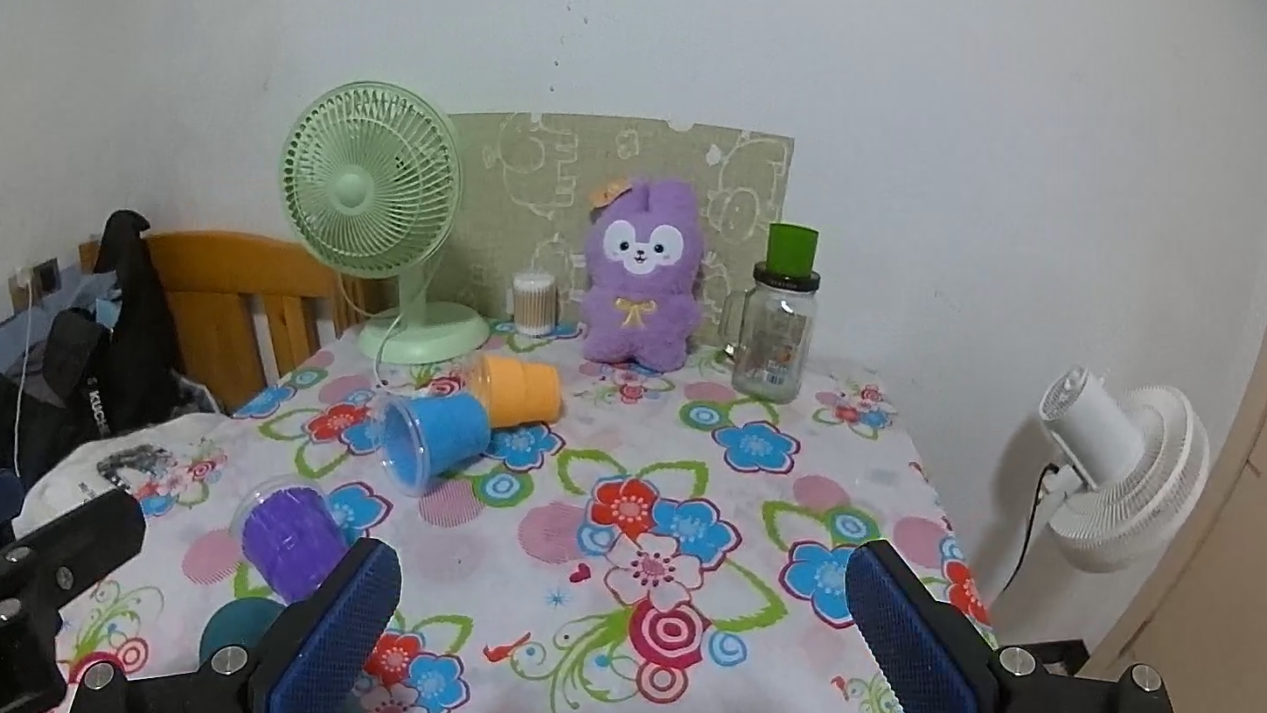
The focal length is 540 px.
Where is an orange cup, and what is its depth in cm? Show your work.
Location: (522, 392)
Edges: (513, 356), (513, 426)
Size in pixels = 426 - 356 = 70 px
True size ≈ 6.2 cm
Distance from the camera = focal length × true size / size in pixels = 540 × 6.2 / 70 = 47.8 cm
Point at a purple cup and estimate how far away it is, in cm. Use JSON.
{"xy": [290, 545], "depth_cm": 26.1}
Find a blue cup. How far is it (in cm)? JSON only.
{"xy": [435, 440], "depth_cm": 38.6}
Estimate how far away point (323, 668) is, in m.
0.070
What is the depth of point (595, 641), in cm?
29.6
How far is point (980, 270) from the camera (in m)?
0.605
